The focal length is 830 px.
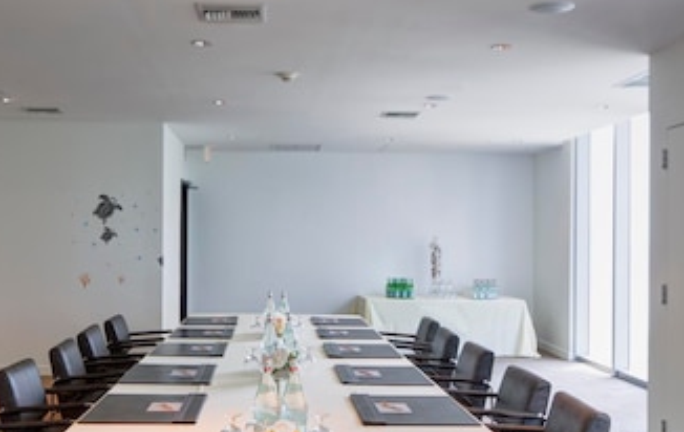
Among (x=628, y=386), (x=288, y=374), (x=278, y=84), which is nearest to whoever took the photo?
(x=288, y=374)

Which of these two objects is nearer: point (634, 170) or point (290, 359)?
point (290, 359)

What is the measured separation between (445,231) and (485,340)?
5.76 feet

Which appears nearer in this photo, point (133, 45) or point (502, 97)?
point (133, 45)

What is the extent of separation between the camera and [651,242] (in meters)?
5.44

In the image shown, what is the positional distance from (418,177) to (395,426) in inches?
333

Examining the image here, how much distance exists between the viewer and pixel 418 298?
33.6ft

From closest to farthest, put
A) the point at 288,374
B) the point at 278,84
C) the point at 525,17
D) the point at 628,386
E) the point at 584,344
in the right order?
the point at 288,374 → the point at 525,17 → the point at 278,84 → the point at 628,386 → the point at 584,344

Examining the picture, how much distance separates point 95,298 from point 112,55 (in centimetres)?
353

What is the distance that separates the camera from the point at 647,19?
4683 millimetres

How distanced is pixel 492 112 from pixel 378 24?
130 inches

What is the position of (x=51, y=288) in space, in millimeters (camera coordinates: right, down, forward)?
(-2942, 729, 8162)

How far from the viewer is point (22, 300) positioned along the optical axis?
8144 millimetres

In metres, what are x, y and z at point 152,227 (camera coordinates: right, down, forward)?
(-1.91, 0.12, 8.21)

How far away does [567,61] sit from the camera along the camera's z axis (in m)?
5.74

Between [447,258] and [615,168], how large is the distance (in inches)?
103

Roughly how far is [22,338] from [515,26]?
5.86 metres

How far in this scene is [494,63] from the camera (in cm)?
576

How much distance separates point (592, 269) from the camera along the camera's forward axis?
9.70m

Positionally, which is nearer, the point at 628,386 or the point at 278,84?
the point at 278,84

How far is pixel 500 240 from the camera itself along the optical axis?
11.1 meters

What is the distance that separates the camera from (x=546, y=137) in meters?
9.54

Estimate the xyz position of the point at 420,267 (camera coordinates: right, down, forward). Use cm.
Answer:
(102, 69, 1103)
